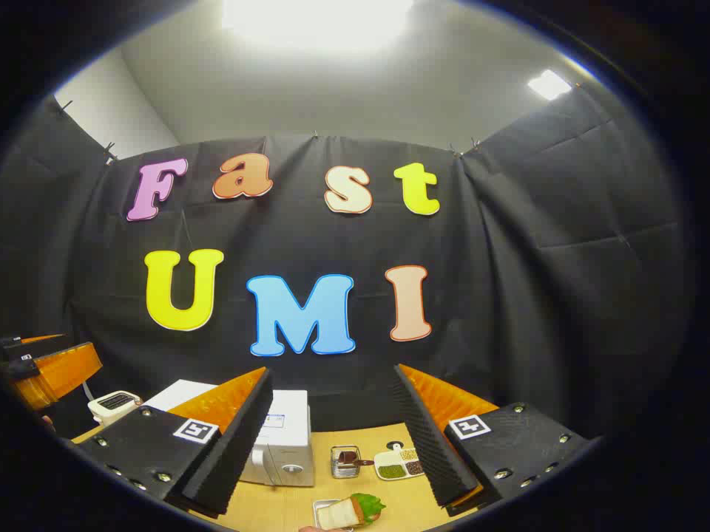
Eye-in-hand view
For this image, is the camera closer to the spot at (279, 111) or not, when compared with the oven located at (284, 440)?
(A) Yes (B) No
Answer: (B)
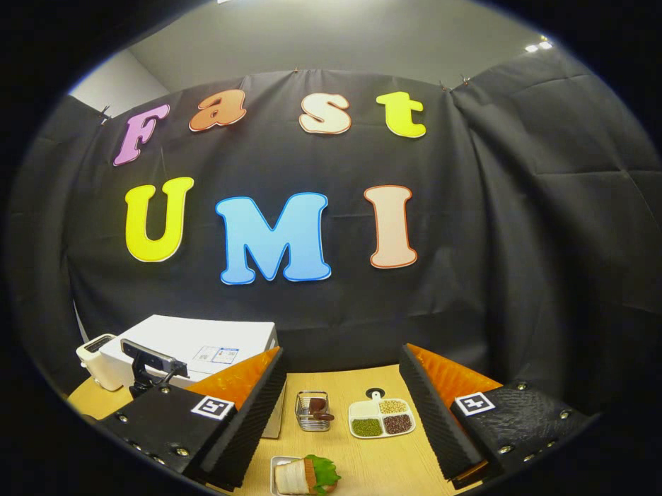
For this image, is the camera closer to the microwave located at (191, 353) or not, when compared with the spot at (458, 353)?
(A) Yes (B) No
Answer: (A)
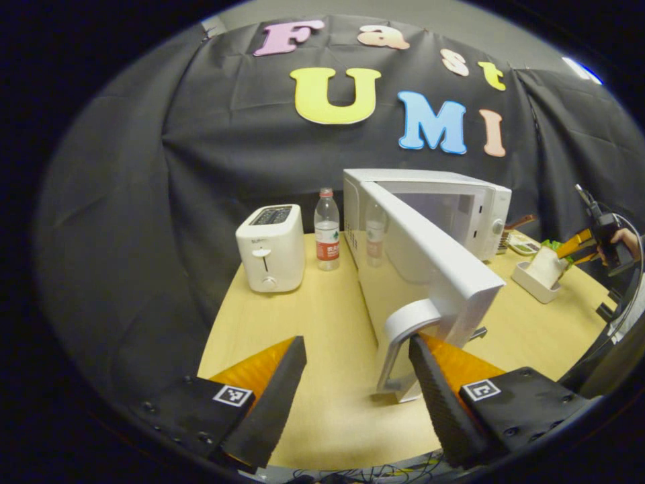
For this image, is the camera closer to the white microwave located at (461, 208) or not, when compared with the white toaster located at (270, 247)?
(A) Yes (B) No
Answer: (B)
